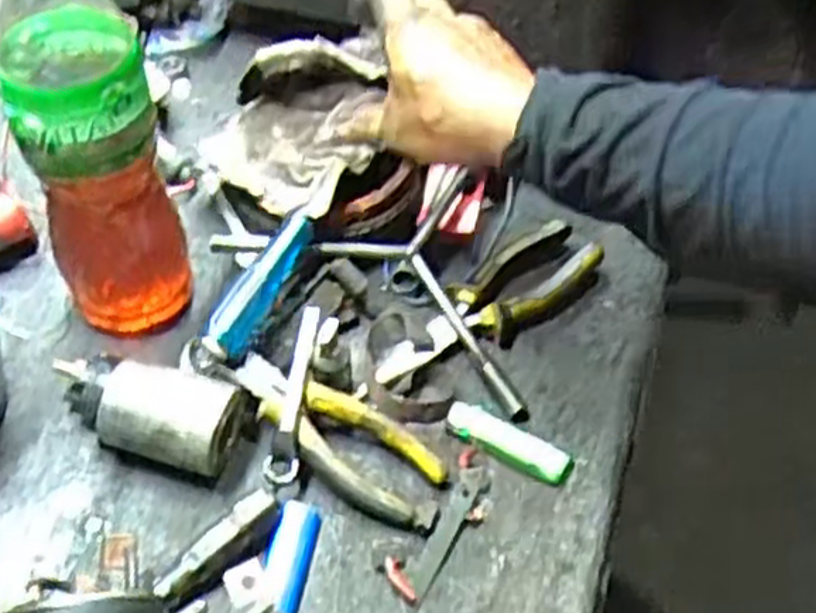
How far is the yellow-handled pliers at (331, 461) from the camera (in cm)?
59.5
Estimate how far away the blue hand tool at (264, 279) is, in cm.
62.4
